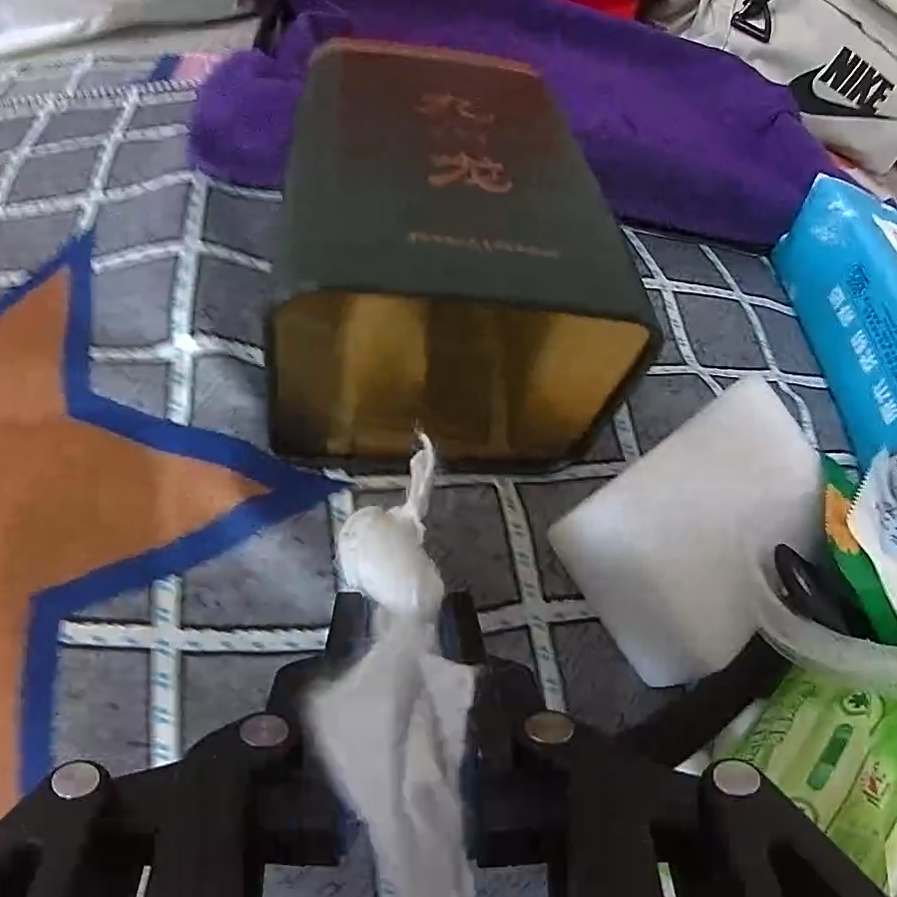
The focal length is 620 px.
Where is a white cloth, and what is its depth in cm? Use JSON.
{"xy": [390, 724], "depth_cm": 8.4}
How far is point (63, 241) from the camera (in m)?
0.177
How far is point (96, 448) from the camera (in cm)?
14.2
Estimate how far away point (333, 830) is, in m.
0.065
